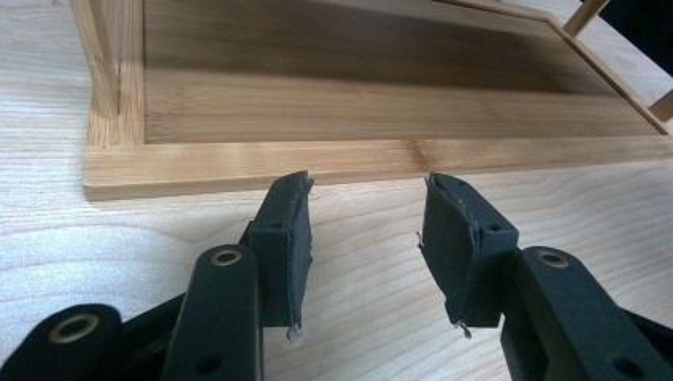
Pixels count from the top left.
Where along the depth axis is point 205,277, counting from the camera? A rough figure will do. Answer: approx. 7 centimetres
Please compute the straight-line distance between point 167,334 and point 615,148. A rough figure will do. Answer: approx. 32 centimetres
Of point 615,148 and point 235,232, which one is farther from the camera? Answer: point 615,148
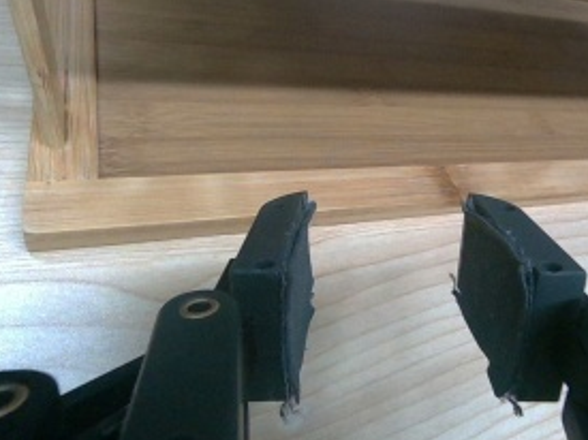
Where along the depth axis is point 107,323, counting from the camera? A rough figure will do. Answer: approx. 14 centimetres
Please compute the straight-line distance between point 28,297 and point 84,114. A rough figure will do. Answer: approx. 7 centimetres
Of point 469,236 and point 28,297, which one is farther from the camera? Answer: point 28,297
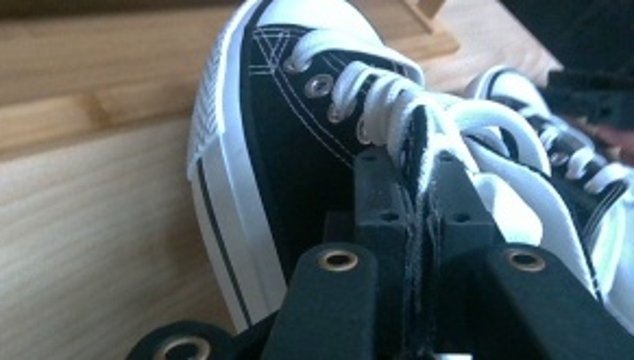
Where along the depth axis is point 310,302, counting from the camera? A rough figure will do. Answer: approx. 7 centimetres
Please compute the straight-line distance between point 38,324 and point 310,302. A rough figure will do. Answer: approx. 15 centimetres
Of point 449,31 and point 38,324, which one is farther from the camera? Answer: point 449,31
